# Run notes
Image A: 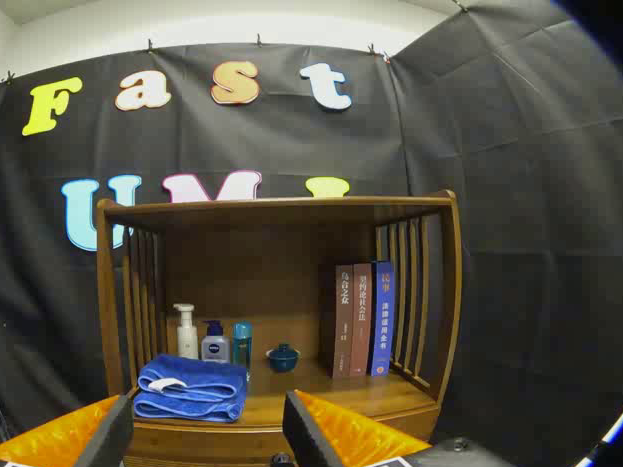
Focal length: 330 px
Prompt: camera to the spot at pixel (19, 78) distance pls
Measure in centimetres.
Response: Roughly 99.4cm.

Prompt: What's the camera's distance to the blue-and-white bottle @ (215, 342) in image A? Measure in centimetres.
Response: 64.4cm.

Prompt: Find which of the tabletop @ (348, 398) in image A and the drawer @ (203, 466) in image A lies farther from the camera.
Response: I think the tabletop.

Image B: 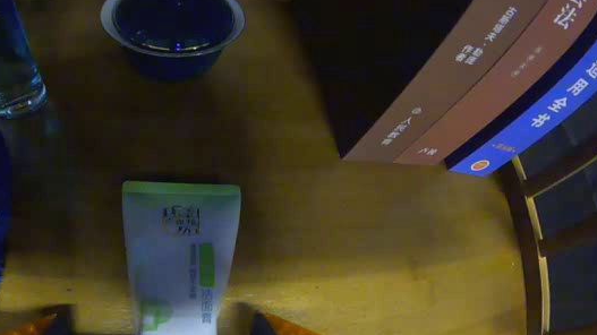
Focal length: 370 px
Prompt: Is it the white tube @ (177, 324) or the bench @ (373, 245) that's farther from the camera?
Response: The bench, it's more distant.

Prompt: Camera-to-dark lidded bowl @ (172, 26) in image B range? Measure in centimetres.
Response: Roughly 16.2cm.

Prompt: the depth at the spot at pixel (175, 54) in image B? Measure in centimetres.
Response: It's about 16.5cm away.

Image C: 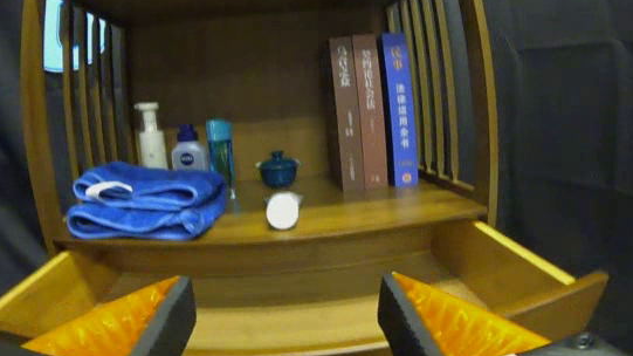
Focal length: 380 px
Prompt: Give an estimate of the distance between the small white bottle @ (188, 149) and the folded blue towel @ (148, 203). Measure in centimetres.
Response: 22.4cm or so.

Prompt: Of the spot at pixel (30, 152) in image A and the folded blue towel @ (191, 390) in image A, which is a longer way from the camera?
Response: I think the spot at pixel (30, 152) in image A.

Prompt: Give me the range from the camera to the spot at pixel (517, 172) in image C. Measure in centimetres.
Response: 100.9cm.

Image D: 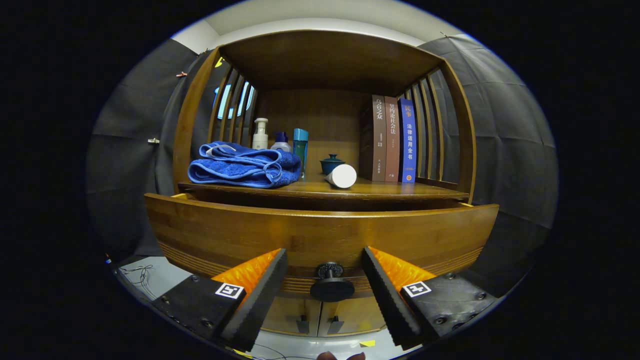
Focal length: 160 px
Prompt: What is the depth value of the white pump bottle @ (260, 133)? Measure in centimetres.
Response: Estimated at 41.0cm.

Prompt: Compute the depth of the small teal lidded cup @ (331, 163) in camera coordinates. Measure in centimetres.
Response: The small teal lidded cup @ (331, 163) sits about 43.5cm away.

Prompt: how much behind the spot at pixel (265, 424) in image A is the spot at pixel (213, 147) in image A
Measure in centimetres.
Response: by 76.1cm

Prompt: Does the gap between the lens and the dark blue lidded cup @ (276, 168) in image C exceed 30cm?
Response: yes

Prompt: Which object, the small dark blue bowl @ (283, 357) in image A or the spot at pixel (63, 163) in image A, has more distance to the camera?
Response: It would be the spot at pixel (63, 163) in image A.

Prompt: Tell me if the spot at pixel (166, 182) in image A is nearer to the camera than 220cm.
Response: yes

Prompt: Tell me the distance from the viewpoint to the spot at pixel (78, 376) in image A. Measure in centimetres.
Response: Its depth is about 88.3cm.

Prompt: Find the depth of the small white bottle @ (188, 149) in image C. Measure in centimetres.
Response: The small white bottle @ (188, 149) in image C sits about 61.6cm away.

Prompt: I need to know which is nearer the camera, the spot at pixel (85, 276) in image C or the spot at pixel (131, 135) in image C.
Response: The spot at pixel (85, 276) in image C sits closer.

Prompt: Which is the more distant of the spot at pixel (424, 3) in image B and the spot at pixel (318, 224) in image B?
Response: The more distant is the spot at pixel (318, 224) in image B.

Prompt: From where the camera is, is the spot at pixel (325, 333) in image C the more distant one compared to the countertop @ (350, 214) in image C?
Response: no

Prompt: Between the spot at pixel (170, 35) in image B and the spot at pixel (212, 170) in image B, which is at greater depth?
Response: The spot at pixel (212, 170) in image B is further.

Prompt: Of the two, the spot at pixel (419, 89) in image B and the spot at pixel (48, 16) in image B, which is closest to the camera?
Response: Should be the spot at pixel (419, 89) in image B.

